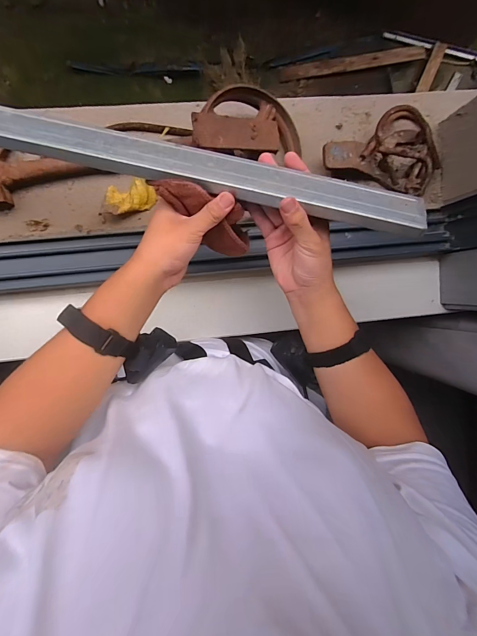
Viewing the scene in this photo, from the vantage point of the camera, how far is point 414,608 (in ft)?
0.591

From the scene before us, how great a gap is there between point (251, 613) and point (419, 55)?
8.749ft

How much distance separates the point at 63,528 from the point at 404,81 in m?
2.583

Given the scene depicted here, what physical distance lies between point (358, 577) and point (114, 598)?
5.17 inches

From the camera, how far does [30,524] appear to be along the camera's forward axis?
199 mm

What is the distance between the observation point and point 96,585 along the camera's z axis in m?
0.167

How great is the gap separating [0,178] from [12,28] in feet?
6.412

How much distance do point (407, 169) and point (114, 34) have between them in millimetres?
2015

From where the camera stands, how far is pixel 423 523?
251 mm

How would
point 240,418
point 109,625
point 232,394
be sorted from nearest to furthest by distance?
1. point 109,625
2. point 240,418
3. point 232,394

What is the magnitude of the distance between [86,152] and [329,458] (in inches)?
14.58

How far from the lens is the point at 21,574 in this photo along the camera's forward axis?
0.176 meters

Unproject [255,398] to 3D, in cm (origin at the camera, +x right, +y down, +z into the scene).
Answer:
(1.7, 8.3, 33.5)

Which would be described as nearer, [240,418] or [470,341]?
[240,418]

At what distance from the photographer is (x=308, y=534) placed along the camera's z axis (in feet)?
0.651

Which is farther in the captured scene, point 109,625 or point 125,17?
point 125,17

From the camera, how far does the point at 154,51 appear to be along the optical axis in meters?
1.776

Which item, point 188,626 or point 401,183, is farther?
point 401,183

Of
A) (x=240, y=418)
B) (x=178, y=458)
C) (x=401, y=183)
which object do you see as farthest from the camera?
(x=401, y=183)

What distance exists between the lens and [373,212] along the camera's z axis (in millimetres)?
334

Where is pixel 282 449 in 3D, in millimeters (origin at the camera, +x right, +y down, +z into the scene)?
(37, 109, 269)

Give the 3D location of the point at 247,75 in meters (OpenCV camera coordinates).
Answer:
(0.048, -1.380, 1.845)

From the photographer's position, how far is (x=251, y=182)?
1.099ft
